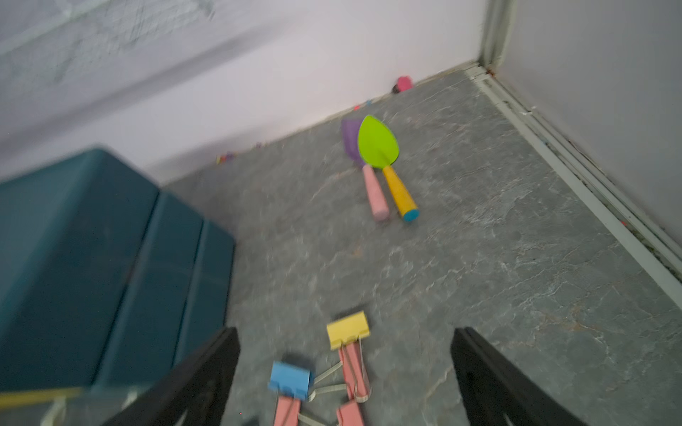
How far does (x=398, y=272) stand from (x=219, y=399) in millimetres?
273

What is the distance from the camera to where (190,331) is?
1.035ft

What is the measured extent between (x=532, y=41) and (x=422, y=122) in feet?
0.680

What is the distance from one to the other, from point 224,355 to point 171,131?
0.546m

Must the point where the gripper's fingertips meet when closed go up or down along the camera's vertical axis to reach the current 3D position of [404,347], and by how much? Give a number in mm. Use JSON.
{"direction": "down", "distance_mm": 105}

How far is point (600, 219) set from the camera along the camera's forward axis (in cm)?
30.4

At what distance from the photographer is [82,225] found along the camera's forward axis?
0.221 meters

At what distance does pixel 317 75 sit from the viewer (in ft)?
1.549

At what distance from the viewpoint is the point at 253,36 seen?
40.0 cm

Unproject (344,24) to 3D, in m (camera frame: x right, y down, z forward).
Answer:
(0.002, -0.294, 0.412)

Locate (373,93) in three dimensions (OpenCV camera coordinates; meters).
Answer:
(0.068, -0.231, 0.521)

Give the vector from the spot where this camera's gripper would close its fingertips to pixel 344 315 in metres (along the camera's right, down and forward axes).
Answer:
(0.002, 0.085, 0.225)

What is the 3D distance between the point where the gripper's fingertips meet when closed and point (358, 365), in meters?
0.214

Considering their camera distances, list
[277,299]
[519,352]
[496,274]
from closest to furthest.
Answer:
1. [519,352]
2. [496,274]
3. [277,299]

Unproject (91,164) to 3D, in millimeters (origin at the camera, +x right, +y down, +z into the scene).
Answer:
(-248, -39, 236)

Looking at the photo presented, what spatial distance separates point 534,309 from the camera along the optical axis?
0.274 m

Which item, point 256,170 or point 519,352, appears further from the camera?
point 256,170

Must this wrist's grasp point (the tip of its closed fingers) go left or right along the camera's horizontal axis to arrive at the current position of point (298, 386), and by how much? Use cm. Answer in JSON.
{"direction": "left", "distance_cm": 5.2}

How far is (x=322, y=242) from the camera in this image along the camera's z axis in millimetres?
383

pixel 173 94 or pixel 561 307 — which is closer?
pixel 561 307

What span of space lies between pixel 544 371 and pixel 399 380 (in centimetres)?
14.8

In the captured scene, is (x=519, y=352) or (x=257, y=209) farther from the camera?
(x=257, y=209)

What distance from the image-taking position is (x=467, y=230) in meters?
0.336

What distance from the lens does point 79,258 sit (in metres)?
0.217

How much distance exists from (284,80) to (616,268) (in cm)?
55.6

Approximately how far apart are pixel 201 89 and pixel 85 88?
0.182 metres

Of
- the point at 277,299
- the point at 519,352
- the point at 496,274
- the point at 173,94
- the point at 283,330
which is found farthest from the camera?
the point at 173,94
